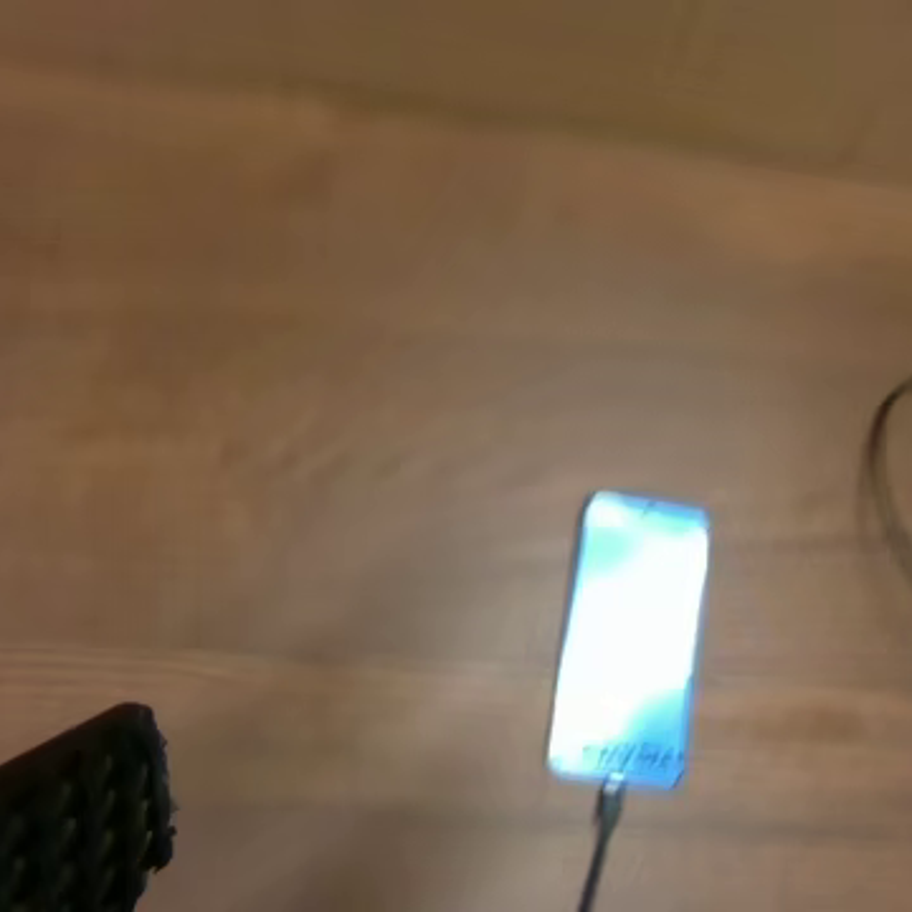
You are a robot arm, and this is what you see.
the phone overall length: 159 millimeters.
the phone width (real): 76 millimeters.
